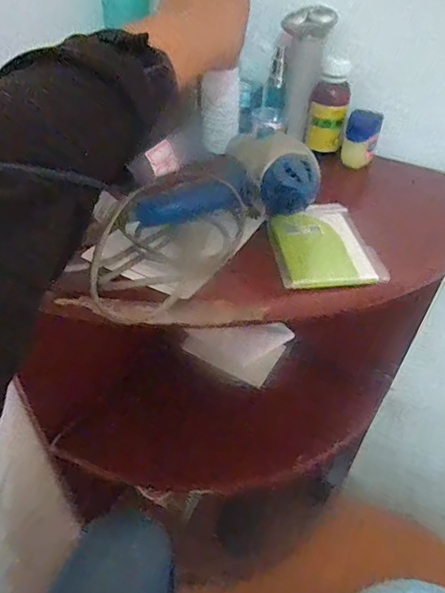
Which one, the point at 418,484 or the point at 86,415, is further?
the point at 418,484

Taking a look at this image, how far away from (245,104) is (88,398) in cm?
44.4

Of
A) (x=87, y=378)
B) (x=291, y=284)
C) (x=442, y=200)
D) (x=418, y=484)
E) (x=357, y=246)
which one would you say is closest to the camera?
(x=291, y=284)

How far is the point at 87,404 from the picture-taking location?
0.587 metres

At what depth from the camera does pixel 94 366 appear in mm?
586

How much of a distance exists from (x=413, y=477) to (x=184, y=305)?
0.754m

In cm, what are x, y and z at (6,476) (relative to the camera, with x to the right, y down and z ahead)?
(-27.8, 23.2, 53.6)

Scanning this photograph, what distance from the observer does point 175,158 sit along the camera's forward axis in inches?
12.06

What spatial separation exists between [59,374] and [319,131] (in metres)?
0.447

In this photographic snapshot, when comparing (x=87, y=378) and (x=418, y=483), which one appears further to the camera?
(x=418, y=483)

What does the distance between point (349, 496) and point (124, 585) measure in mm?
634

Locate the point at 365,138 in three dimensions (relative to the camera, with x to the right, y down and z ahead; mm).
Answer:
(155, -171, 452)

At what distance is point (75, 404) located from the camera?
0.574 m

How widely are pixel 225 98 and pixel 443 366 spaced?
673mm

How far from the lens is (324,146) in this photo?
1.610 feet

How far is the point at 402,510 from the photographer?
0.836 metres

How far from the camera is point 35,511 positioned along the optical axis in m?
0.624

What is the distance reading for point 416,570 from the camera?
794mm

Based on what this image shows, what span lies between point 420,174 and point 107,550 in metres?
0.552

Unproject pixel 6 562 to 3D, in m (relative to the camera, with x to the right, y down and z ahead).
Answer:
(-0.309, 0.380, 0.596)

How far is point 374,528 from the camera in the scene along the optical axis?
2.843ft

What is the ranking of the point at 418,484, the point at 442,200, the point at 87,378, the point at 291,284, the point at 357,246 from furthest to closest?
the point at 418,484 → the point at 87,378 → the point at 442,200 → the point at 357,246 → the point at 291,284

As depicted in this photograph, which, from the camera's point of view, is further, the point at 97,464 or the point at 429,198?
the point at 97,464
